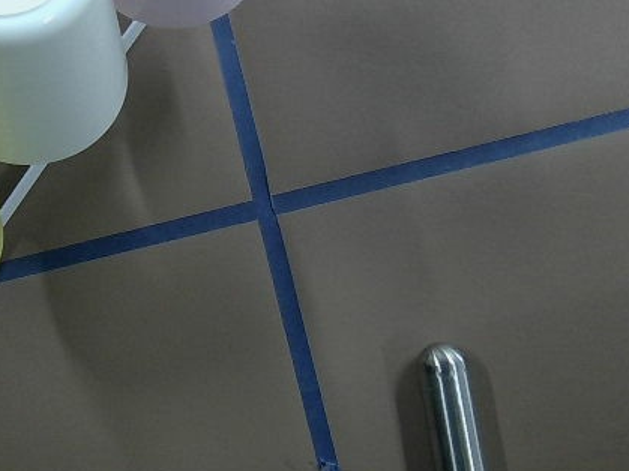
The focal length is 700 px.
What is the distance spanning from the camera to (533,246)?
0.354 m

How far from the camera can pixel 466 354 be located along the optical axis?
0.351 metres

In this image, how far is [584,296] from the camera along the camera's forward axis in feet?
1.166

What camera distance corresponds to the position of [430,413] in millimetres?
340

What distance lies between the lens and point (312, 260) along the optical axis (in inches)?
13.61

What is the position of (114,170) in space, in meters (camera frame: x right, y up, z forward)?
(-0.099, 0.032, 0.339)

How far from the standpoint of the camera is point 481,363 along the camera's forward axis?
1.153 ft

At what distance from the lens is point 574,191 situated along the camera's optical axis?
35.5cm

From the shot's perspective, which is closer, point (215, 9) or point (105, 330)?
point (215, 9)

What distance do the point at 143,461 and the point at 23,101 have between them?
199 mm

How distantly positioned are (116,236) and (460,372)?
178 millimetres

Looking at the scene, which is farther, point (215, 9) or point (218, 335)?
point (218, 335)

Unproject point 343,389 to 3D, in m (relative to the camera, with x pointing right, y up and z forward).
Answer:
(0.014, -0.076, 0.346)

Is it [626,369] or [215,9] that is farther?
[626,369]

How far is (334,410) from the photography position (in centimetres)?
34.6

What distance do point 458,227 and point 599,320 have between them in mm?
83

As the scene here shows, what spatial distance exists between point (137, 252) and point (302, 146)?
9.7 cm

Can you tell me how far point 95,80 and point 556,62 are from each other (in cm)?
23.2

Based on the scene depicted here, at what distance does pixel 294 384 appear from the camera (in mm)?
345

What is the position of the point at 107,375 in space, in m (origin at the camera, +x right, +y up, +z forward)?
(-0.102, -0.070, 0.338)
